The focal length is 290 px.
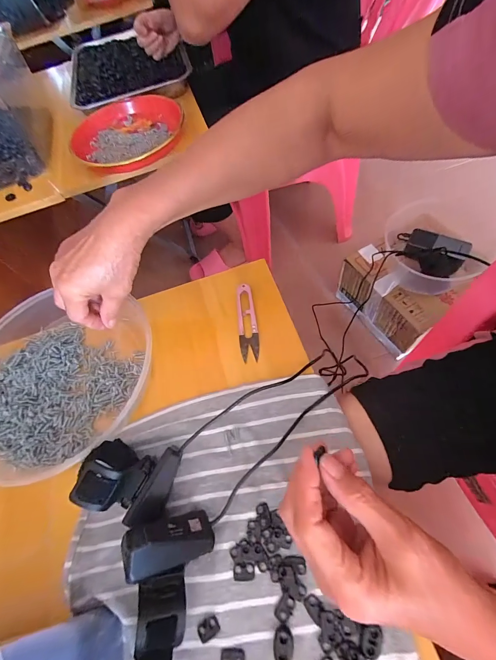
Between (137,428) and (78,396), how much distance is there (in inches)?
3.50

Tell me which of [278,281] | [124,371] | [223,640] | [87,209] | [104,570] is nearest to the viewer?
[223,640]

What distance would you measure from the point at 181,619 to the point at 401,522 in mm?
181

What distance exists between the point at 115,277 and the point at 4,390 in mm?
207

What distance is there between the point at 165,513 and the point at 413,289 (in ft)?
2.306

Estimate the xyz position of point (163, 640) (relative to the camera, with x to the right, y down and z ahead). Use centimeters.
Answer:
(-6.1, 22.7, 21.3)

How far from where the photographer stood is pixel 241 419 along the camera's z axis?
30.4 centimetres

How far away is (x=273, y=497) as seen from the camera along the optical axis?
0.268m

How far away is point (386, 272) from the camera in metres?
0.741

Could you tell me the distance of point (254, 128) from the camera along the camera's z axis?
26.1cm

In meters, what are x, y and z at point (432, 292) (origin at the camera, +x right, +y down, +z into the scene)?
(0.441, -0.091, 0.698)

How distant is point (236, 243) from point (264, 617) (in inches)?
35.63

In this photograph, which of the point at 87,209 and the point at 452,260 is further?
the point at 87,209

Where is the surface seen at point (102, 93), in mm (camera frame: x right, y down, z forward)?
(-316, -513, 633)

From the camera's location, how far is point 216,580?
246 millimetres

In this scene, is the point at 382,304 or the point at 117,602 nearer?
the point at 117,602

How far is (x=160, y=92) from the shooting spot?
1.951ft

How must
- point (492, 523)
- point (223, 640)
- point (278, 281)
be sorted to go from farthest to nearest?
1. point (278, 281)
2. point (492, 523)
3. point (223, 640)

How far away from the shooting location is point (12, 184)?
0.569 meters

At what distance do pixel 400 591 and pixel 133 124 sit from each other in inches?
31.04

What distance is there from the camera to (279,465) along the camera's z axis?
27.9 cm

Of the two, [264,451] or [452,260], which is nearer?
[264,451]

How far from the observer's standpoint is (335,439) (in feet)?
0.928
